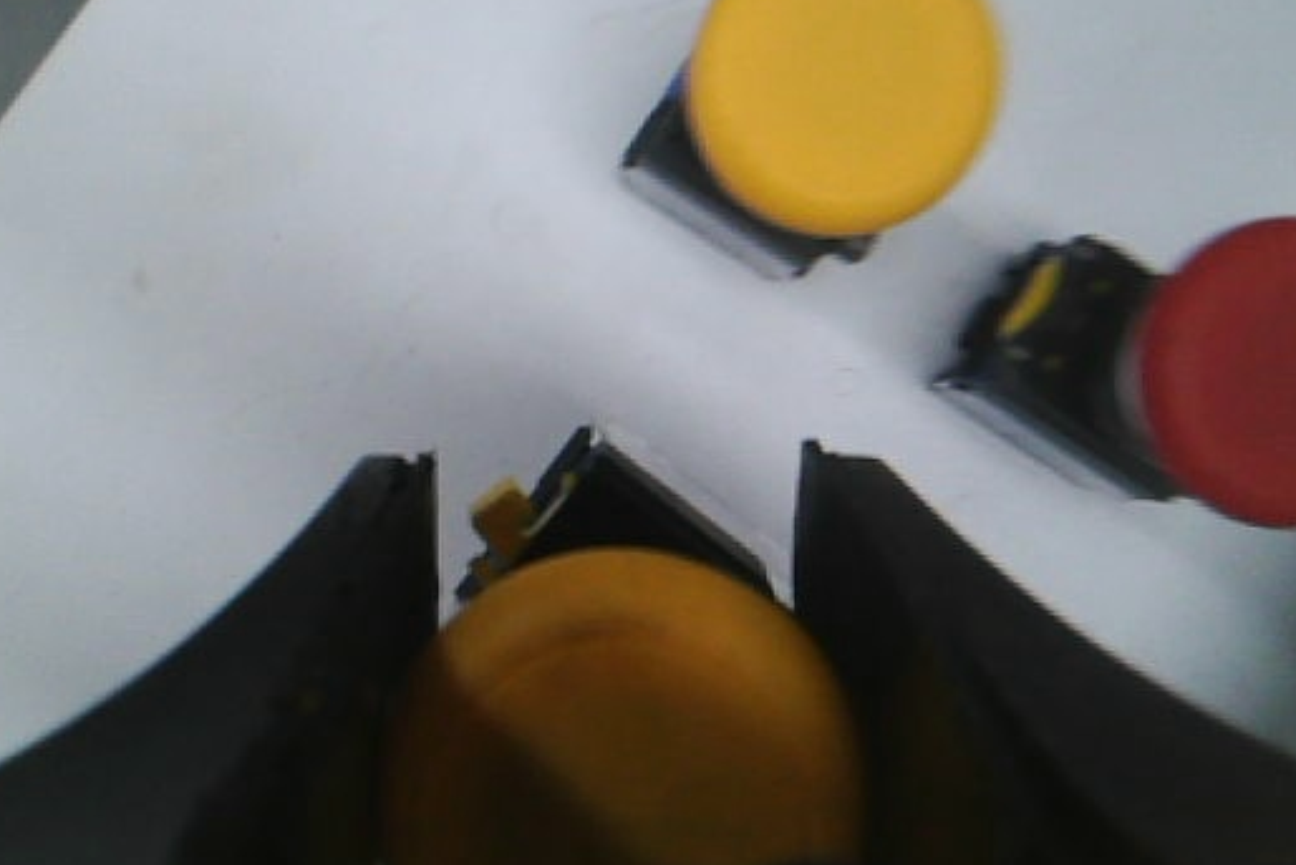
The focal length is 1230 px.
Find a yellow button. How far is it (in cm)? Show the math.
Location: (624, 717)
Edge pixels: (399, 732), (850, 732)
Span in the image = 850 - 399 = 451 px
Real span: about 3.6 cm
Distance = focal length * real span / span in the image = 1230 * 3.6 / 451 = 9.8 cm
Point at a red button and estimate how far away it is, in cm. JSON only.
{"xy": [1267, 369], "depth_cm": 14.7}
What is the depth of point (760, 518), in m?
0.216
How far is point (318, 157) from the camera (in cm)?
21.4
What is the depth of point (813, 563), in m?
0.124
